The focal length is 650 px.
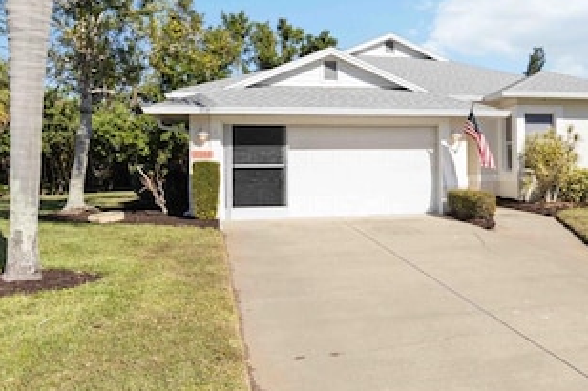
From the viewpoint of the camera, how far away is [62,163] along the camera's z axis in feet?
98.9

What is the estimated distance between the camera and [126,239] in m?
11.7

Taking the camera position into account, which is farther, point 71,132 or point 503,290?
point 71,132

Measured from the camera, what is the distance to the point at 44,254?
10.2 m

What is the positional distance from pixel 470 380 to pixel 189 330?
2614 mm

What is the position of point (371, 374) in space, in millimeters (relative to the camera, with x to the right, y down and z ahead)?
(598, 1357, 4938)

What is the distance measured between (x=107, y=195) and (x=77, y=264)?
1845 cm

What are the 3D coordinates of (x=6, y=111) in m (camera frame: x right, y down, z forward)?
(-10.98, -3.33, 27.76)

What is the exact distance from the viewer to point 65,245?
11.1 metres

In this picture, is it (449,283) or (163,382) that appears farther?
(449,283)

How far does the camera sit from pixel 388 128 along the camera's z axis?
50.4 ft

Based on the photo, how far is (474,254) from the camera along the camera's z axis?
979 centimetres

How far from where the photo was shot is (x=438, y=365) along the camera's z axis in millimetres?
5035

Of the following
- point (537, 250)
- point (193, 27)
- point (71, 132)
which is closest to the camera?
point (537, 250)

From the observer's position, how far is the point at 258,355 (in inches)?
221

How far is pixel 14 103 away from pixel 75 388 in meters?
4.37

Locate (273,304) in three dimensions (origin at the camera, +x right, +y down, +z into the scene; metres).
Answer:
(-0.19, 1.20, 7.39)

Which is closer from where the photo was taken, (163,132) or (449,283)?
(449,283)

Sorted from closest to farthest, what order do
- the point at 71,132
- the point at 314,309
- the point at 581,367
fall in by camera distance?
the point at 581,367
the point at 314,309
the point at 71,132

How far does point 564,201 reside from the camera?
1538 centimetres

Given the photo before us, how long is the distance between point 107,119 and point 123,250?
18.2m

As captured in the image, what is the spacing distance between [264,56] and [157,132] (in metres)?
13.3

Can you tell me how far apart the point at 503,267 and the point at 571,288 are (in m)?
1.41
